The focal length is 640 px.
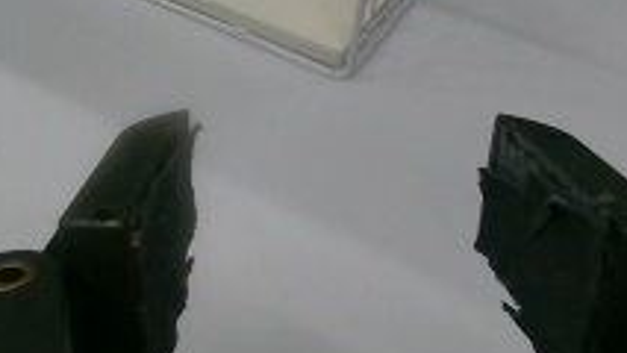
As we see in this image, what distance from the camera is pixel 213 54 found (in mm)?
310

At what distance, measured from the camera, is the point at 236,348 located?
0.709 feet

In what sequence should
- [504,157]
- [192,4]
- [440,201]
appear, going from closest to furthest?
[504,157]
[440,201]
[192,4]

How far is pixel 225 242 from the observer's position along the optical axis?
0.242 m

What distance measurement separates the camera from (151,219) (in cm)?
7.7

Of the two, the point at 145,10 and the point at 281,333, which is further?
the point at 145,10

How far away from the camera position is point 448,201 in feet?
0.880

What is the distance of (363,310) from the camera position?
0.231 meters

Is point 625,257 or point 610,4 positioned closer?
point 625,257

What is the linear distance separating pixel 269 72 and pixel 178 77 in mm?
44

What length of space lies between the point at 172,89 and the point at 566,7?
0.764ft

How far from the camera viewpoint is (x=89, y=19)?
1.039 feet

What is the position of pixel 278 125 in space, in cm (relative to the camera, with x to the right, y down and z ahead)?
(-1.6, -2.3, 28.5)

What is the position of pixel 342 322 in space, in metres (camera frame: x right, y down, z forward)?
(0.010, 0.050, 0.227)

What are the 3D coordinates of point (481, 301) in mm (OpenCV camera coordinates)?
(60, 45, 239)

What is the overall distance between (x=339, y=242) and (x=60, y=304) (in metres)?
0.187

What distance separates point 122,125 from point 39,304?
22.0cm

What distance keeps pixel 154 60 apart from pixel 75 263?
24.6 centimetres

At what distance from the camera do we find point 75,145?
26.4 cm

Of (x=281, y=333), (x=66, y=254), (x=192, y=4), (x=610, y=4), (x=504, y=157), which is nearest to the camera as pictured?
(x=66, y=254)

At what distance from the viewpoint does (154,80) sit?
29.3 centimetres

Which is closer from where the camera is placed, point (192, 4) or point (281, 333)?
point (281, 333)

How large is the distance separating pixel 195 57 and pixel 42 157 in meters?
0.089
